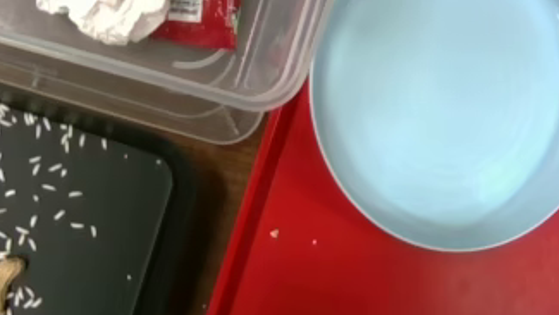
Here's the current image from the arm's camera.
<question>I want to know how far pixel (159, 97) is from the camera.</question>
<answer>0.300 meters.</answer>
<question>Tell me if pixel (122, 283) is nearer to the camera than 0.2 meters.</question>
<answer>No.</answer>
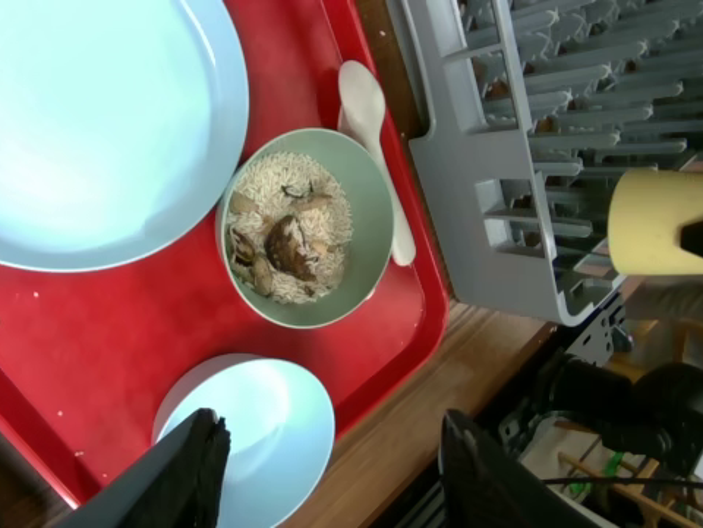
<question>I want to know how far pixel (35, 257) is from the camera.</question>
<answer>0.233 meters.</answer>
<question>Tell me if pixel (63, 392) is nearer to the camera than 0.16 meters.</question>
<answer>No.</answer>
